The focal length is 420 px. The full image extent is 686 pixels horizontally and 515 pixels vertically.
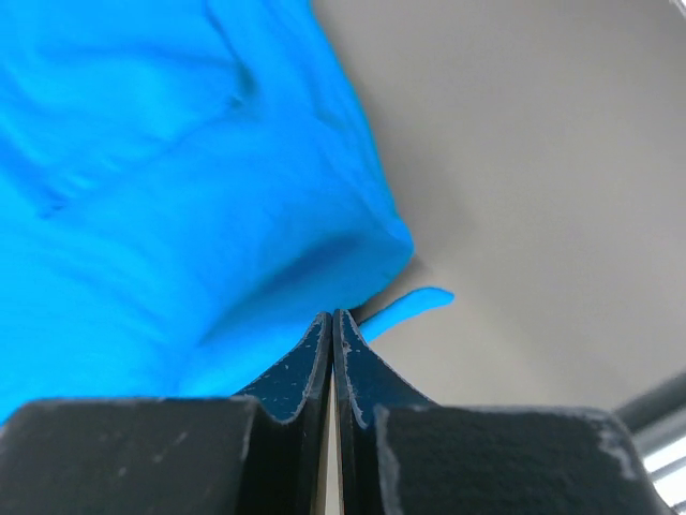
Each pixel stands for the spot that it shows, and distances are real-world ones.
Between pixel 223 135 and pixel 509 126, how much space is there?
0.148 m

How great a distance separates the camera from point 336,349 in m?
0.106

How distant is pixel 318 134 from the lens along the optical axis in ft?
0.712

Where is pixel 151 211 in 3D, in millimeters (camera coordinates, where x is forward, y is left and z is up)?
(248, 114, 29)

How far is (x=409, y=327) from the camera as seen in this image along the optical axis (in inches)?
9.95

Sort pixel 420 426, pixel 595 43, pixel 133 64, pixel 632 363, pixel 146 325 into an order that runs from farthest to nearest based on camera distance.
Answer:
1. pixel 146 325
2. pixel 632 363
3. pixel 133 64
4. pixel 595 43
5. pixel 420 426

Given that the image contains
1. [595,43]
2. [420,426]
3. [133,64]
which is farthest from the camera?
[133,64]

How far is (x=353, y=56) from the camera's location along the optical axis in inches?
8.22

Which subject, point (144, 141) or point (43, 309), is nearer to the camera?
point (144, 141)

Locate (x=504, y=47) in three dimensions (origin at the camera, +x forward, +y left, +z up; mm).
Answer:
(199, -77, 102)

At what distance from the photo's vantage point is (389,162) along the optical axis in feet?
0.732

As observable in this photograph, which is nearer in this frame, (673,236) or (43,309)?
(673,236)

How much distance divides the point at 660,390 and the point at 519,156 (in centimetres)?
16.6

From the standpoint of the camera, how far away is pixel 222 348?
26.4 cm

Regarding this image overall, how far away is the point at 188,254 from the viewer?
10.04 inches

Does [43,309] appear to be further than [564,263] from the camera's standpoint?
Yes

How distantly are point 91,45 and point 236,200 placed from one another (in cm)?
10.8

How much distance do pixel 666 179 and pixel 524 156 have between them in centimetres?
7.1

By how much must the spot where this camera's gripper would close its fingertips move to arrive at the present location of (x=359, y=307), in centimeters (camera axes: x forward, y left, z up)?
(10.4, -1.4, -0.8)

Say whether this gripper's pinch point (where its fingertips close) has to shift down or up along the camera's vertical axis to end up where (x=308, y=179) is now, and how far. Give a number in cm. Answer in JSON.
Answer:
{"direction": "up", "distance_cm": 6.4}

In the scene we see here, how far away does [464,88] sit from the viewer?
8.13 inches

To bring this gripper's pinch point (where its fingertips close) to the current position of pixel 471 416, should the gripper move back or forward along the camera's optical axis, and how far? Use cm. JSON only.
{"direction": "back", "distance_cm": 11.6}

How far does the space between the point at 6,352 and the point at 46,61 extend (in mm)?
207

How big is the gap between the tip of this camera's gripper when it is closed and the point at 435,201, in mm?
108

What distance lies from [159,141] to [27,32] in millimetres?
87

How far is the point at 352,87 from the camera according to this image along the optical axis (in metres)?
0.210

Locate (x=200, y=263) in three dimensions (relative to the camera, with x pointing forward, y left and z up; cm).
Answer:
(25.6, 8.7, -0.1)
